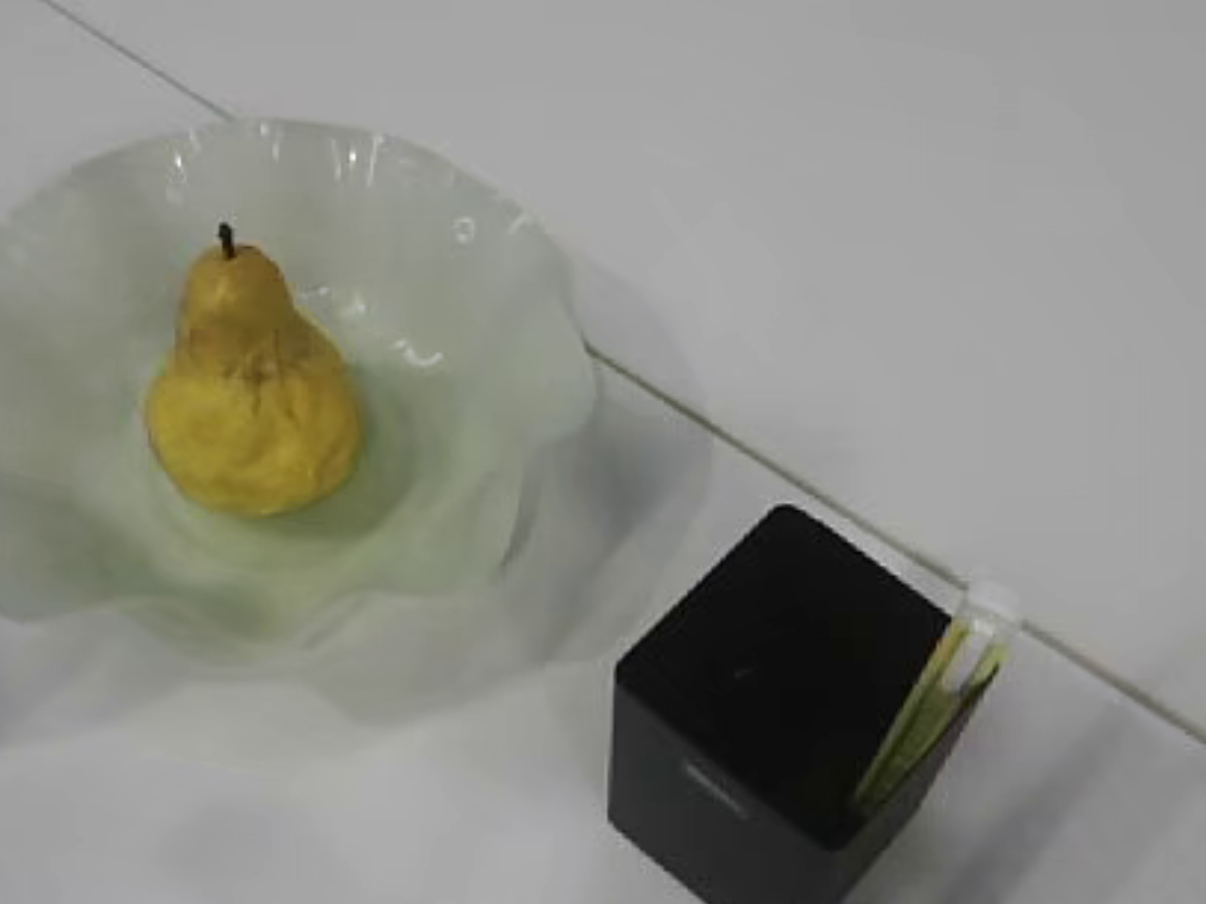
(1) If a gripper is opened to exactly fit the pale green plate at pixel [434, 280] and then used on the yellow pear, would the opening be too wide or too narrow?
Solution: too wide
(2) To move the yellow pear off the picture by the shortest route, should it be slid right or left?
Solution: left
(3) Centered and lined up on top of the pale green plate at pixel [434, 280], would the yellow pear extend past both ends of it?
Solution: no
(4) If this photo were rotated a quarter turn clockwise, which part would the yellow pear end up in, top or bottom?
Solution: top
